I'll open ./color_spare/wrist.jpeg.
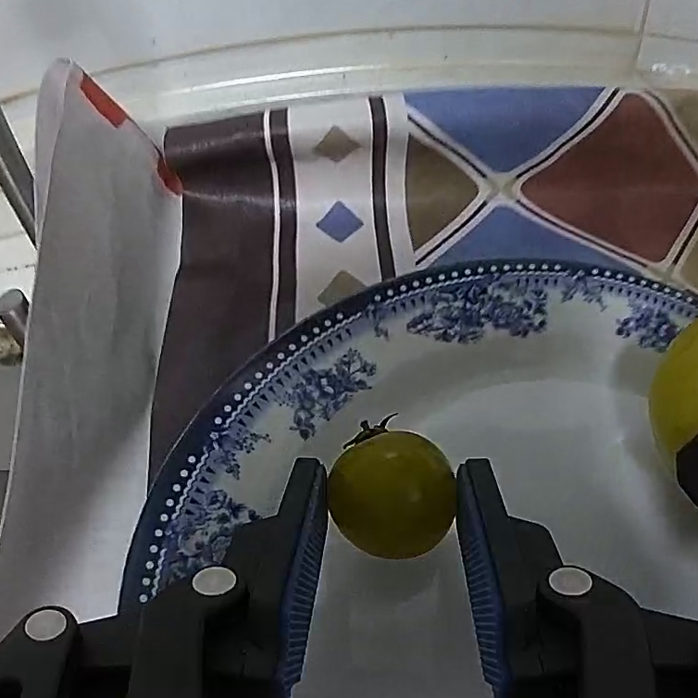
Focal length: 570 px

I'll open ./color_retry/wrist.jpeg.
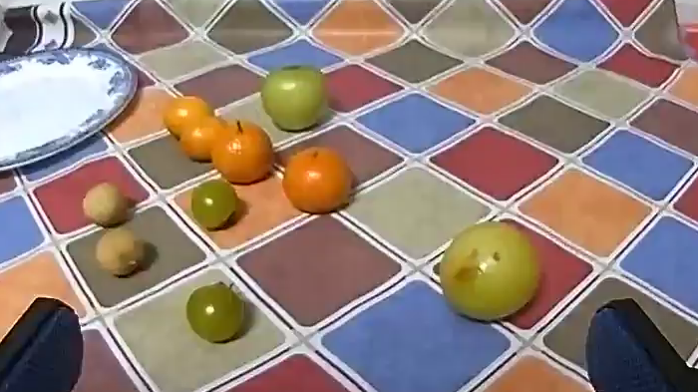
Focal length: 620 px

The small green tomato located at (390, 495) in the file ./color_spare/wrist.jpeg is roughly 29 mm across.
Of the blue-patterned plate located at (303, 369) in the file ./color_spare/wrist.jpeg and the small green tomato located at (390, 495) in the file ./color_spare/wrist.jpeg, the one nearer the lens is the small green tomato.
